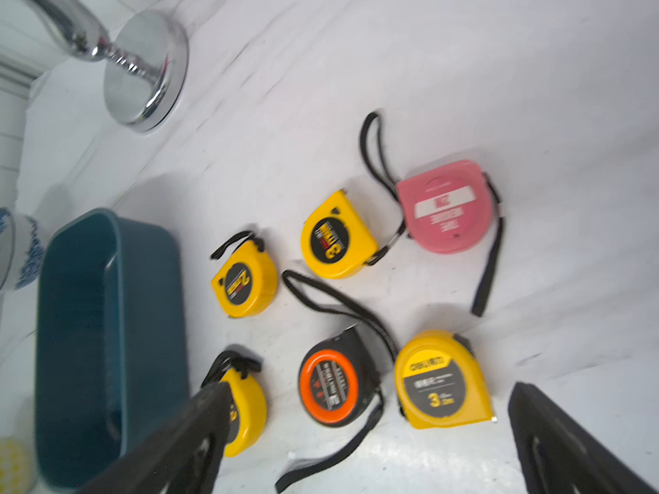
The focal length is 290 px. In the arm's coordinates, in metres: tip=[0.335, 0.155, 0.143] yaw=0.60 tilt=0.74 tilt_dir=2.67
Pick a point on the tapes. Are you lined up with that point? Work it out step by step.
Tapes: pixel (443, 378)
Where the gripper would land if lowered vertically: (435, 345)
Gap right in the image ≈ 0.004 m
Gap up in the image ≈ -0.019 m
Image right, in the arm's axes = (cos(yaw), sin(yaw)) = (cos(0.60), sin(0.60)) = (0.825, 0.565)
Image up, in the arm's axes = (-sin(yaw), cos(yaw)) = (-0.565, 0.825)
Move = gap right · image right + gap up · image up = 0.004 · (0.825, 0.565) + (-0.019) · (-0.565, 0.825) = (0.014, -0.013) m
Goal = tip + move = (0.335, 0.155) + (0.014, -0.013) = (0.349, 0.142) m
Length of the move = √(0.014² + (-0.013)²) = 0.019 m
Lined up (within 0.02 m)? 0.019 < 0.02, so yes
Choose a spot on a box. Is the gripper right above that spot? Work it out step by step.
Box: pixel (77, 333)
Where the gripper would land if lowered vertically: (435, 345)
Gap right in the image ≈ -0.420 m
Gap up in the image ≈ -0.022 m, ignoring height (the point only appears above the landing spot because of the viewpoint)
Image right, in the arm's axes = (cos(yaw), sin(yaw)) = (cos(0.60), sin(0.60)) = (0.825, 0.565)
Image up, in the arm's axes = (-sin(yaw), cos(yaw)) = (-0.565, 0.825)
Move = gap right · image right + gap up · image up = -0.420 · (0.825, 0.565) + (-0.022) · (-0.565, 0.825) = (-0.334, -0.255) m
Goal = tip + move = (0.335, 0.155) + (-0.334, -0.255) = (0.001, -0.100) m
Length of the move = √((-0.334)² + (-0.255)²) = 0.420 m
Lined up (within 0.02 m)? 0.420 ≥ 0.02, so no
